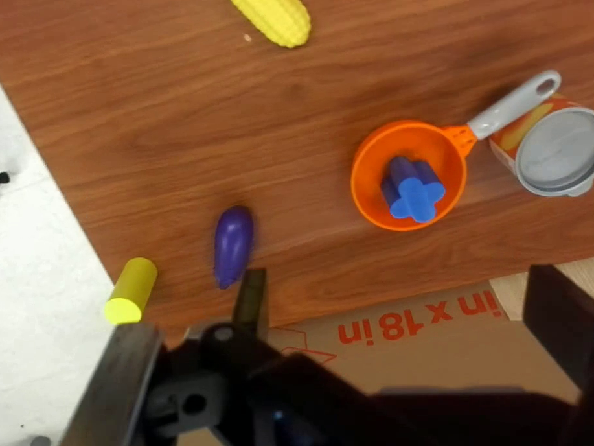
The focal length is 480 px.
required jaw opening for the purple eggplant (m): 0.03
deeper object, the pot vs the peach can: pot
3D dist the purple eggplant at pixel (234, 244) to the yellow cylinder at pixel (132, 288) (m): 0.10
